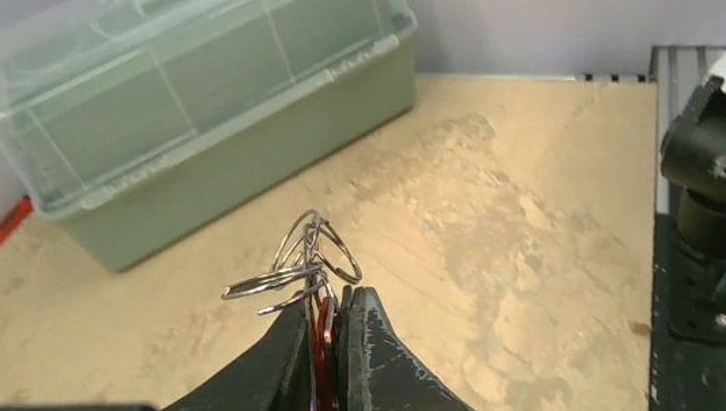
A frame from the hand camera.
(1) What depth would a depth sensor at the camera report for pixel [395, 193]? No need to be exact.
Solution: About 61 centimetres
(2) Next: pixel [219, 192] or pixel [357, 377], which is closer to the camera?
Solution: Pixel [357, 377]
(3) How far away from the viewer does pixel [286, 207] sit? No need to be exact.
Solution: About 63 centimetres
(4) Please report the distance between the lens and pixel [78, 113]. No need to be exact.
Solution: About 50 centimetres
